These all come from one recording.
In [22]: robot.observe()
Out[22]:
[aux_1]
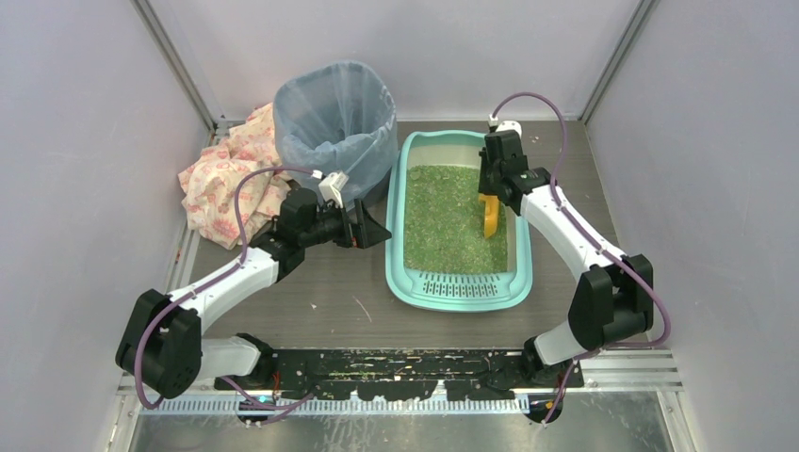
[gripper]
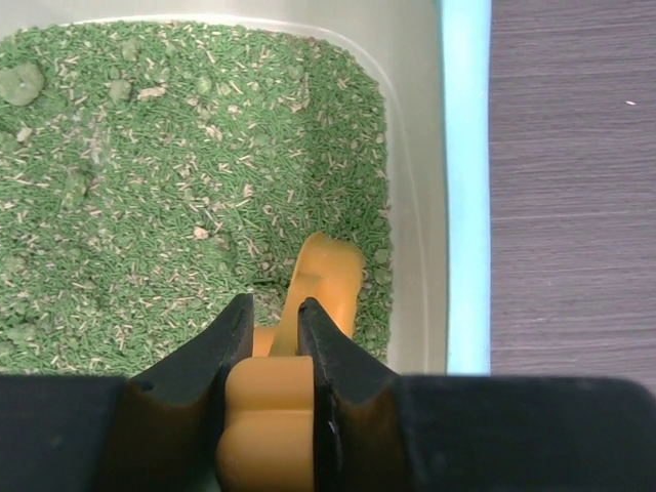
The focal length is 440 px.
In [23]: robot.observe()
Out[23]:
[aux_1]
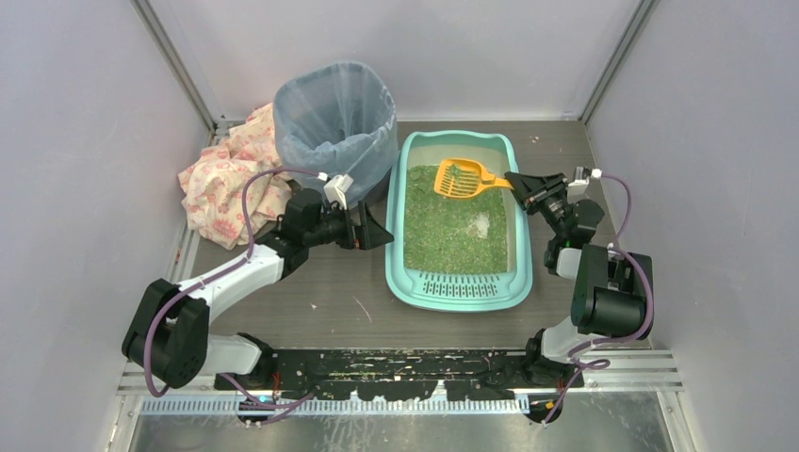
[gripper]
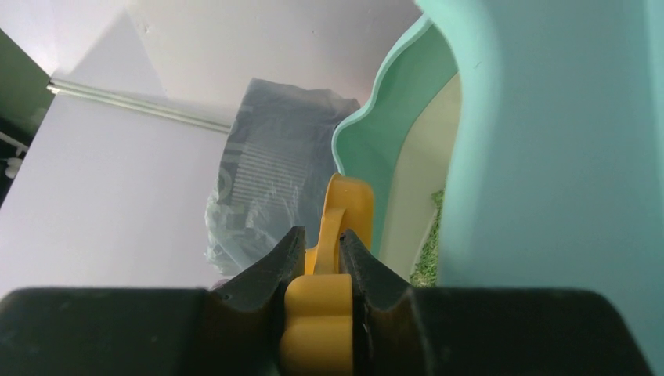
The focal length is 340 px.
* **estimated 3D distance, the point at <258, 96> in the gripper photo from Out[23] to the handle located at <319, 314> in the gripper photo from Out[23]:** 0.42 metres
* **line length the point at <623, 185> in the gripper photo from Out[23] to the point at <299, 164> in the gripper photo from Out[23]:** 0.33 metres
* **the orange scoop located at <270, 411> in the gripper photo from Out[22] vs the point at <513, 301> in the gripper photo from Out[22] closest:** The orange scoop located at <270, 411> in the gripper photo from Out[22]
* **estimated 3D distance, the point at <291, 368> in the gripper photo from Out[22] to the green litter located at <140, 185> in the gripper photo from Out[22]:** 0.24 metres
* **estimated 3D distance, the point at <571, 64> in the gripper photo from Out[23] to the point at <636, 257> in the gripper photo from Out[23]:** 0.07 metres
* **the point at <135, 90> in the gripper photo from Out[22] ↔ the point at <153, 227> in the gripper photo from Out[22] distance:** 0.09 metres
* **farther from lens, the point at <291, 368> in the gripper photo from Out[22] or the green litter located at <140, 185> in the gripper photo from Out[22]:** The green litter located at <140, 185> in the gripper photo from Out[22]
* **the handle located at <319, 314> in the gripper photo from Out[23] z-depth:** 0.08 metres
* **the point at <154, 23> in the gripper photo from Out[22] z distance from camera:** 0.27 metres
